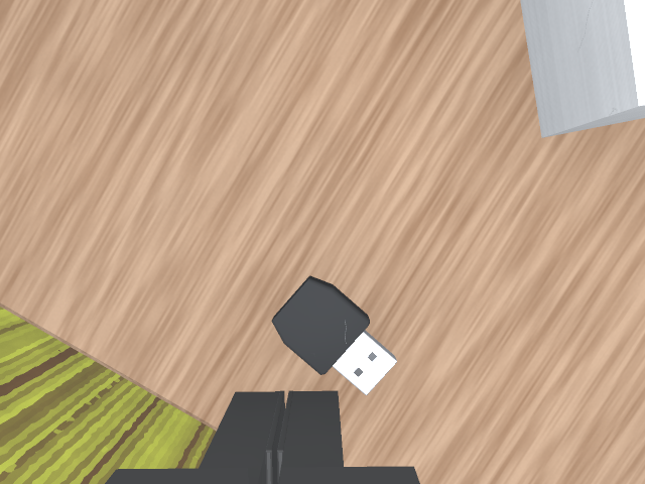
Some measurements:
Operator: distance from point <32, 43> to the USB stick at <333, 335>?
1) 0.106 meters
2) 0.155 meters
Robot: 1
Operator: Distance from camera to point <71, 380> minus distance to point <232, 300>: what is it?
1) 0.571 meters
2) 0.300 meters
3) 0.158 meters
4) 0.083 meters
Robot: 1
Operator: Let me know the depth of the USB stick at <333, 335>.
1) 0.111 meters
2) 0.447 meters
3) 0.222 meters
Robot: 1
Operator: Quick one: depth of point <473, 25>?
1) 0.183 meters
2) 0.113 meters
3) 0.297 meters
4) 0.483 meters
Robot: 2
Operator: Estimate how far from the lens point <136, 78> is.
1) 0.036 meters
2) 0.114 meters
3) 0.064 meters
Robot: 2
Operator: depth from camera for point <32, 43>
1) 0.069 meters
2) 0.113 meters
Robot: 2
Operator: If I'm looking through this camera, how far away is point <68, 433>?
1) 0.590 meters
2) 0.938 meters
Robot: 1
Operator: Work out how far point <86, 300> is from the camera's viewpoint.
1) 0.083 meters
2) 0.118 meters
3) 0.169 meters
Robot: 2
